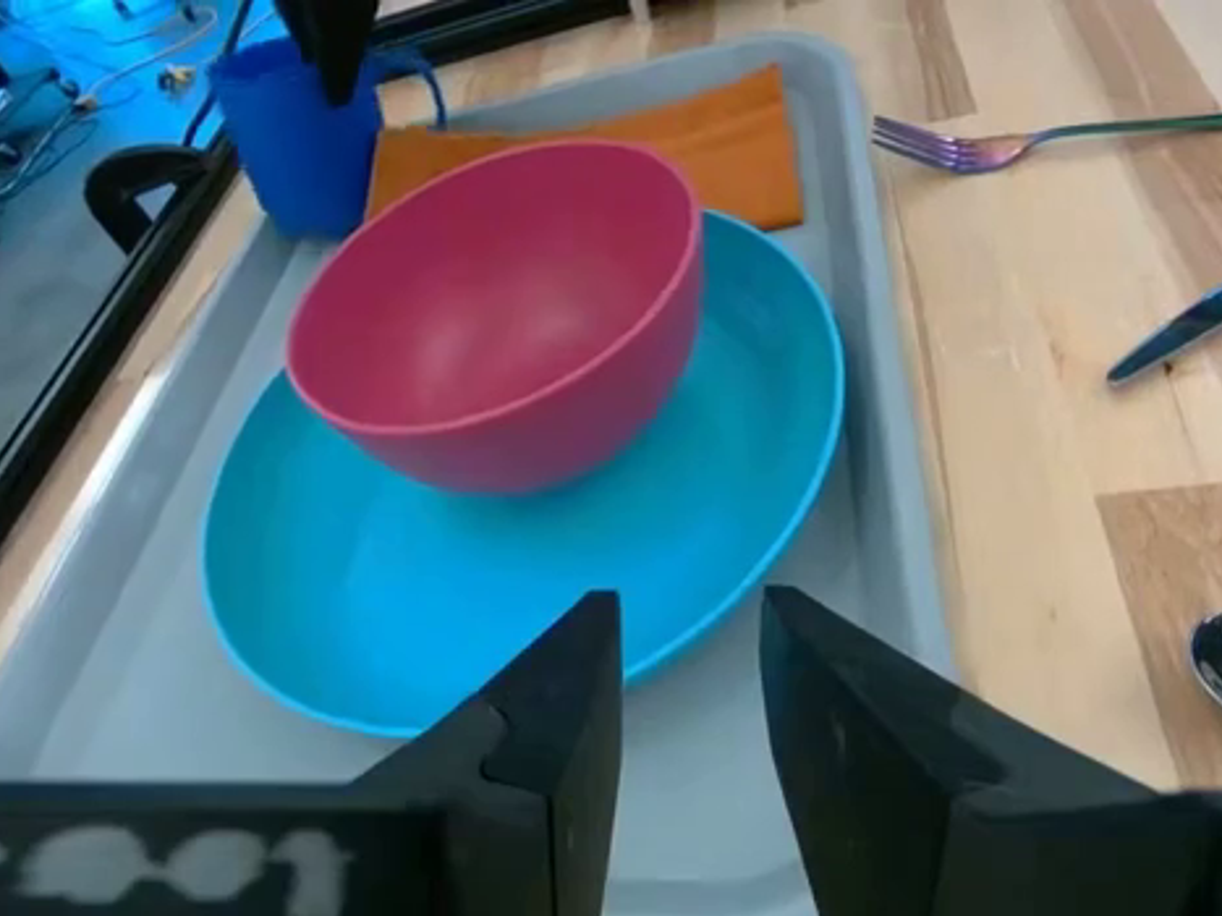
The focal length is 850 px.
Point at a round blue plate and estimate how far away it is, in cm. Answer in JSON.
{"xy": [391, 579], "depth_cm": 32.6}
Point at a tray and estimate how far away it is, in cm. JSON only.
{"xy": [119, 702], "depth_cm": 33.6}
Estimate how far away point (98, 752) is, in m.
0.323
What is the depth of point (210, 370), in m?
0.453
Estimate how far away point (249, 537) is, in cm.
33.6
